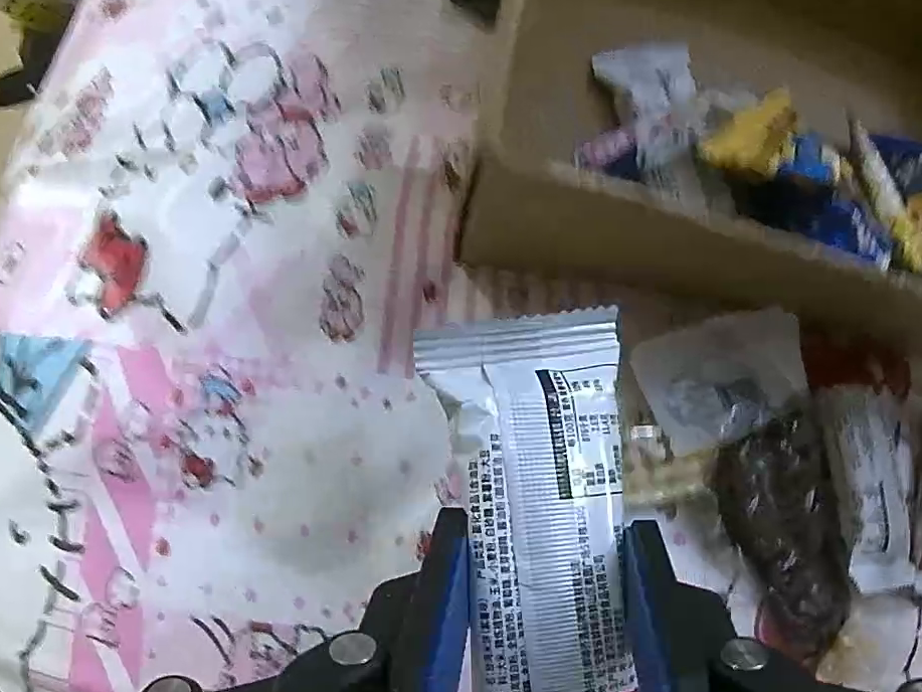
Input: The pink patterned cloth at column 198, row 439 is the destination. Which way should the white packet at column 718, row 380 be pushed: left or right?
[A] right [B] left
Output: B
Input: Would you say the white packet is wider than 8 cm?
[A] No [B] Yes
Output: A
